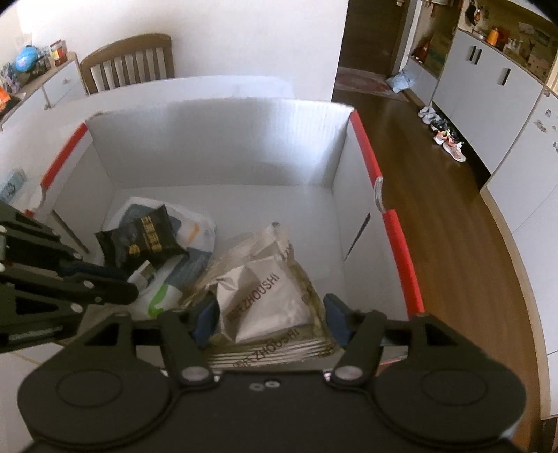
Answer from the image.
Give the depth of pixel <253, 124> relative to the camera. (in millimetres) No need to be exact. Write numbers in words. two hundred twenty-five millimetres
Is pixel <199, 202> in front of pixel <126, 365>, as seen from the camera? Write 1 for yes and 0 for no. 0
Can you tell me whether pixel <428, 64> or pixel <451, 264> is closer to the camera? pixel <451, 264>
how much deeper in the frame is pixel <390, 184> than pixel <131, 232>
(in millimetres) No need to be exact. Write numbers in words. one thousand one hundred sixty-three millimetres
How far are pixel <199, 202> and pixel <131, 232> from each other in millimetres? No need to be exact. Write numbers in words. ninety-six millimetres
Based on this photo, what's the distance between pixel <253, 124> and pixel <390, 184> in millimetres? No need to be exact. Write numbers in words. one thousand three hundred thirty-three millimetres
